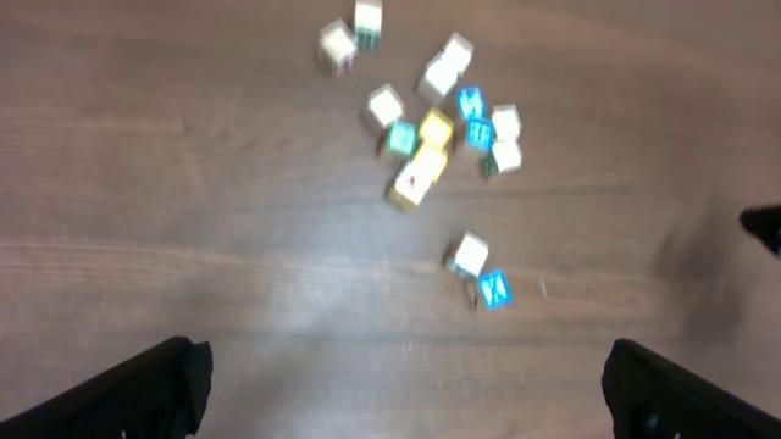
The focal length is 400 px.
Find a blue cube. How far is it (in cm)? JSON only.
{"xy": [470, 101], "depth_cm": 44.0}
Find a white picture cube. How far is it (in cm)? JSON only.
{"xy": [337, 49], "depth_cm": 40.8}
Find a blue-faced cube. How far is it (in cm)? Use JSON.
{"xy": [494, 287], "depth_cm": 39.9}
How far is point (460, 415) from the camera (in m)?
0.394
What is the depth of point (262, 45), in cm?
41.9
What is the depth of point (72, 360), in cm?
31.8
